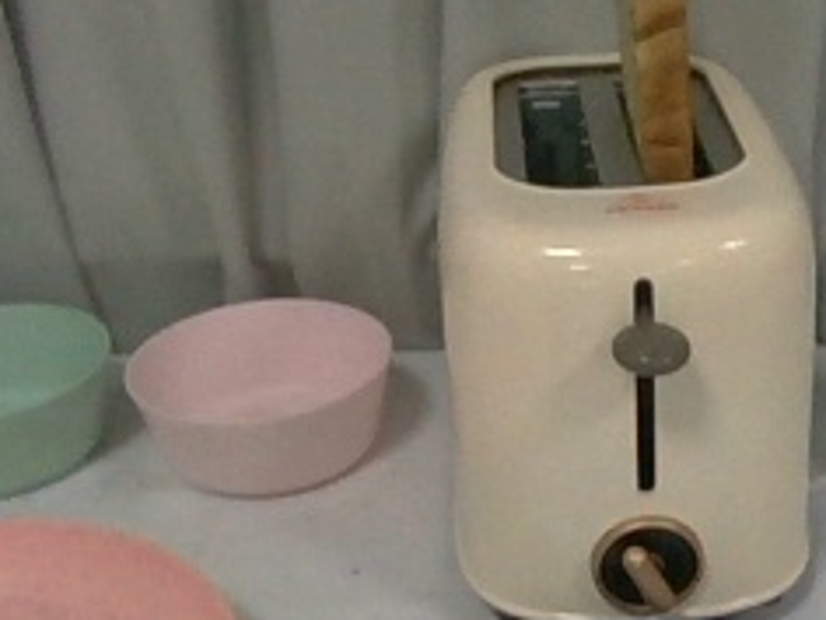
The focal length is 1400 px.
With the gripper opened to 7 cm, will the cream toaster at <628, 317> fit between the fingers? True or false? False
